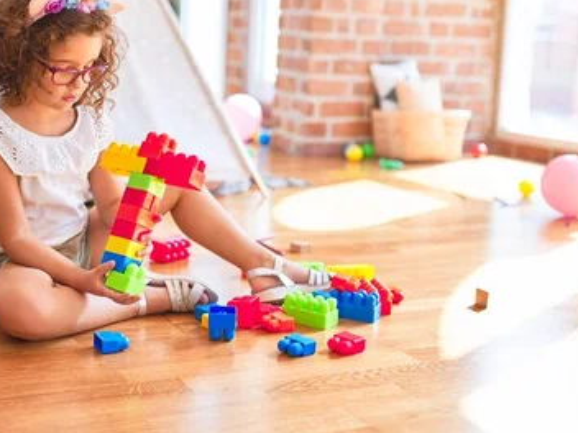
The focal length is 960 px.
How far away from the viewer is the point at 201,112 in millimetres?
2846

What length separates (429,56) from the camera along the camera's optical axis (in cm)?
419

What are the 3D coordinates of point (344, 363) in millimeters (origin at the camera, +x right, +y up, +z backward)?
(86, -233, -1532)

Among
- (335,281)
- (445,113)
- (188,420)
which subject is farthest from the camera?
(445,113)

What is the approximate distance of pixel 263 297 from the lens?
1.78 m

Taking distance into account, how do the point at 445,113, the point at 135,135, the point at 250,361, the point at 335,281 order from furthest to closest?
the point at 445,113 → the point at 135,135 → the point at 335,281 → the point at 250,361

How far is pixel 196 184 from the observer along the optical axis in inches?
57.4

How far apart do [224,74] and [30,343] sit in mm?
3945

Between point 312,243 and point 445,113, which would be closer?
point 312,243

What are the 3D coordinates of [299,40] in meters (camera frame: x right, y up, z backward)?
(0.04, 0.74, -3.99)

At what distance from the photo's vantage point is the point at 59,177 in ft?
5.34

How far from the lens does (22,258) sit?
1521mm

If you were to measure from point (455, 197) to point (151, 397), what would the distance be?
1933mm

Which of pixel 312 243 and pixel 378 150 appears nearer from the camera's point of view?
pixel 312 243

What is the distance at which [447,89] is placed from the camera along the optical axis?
424 centimetres

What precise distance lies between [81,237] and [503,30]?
2996 mm

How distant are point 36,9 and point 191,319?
0.62 m

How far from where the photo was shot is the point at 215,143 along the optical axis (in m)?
2.88

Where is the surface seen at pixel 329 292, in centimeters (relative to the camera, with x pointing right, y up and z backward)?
(8, -14, -182)

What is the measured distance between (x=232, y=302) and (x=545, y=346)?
54 centimetres

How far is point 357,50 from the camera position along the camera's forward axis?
4.01 m

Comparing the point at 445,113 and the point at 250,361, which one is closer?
the point at 250,361

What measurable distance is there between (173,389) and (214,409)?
9 cm
